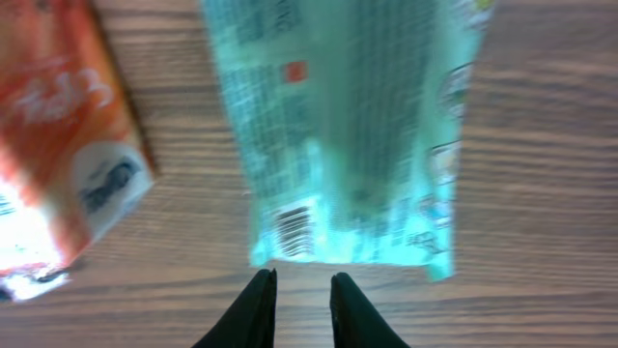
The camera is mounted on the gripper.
If this image were rotated a full 360 degrees, on which side of the barcode at [301, 227] would the packet at [75, 168] be, left or right? -> Left.
If the photo were rotated 90 degrees clockwise, would the packet at [75, 168] appear above or below the barcode at [301, 227]? -> Above.
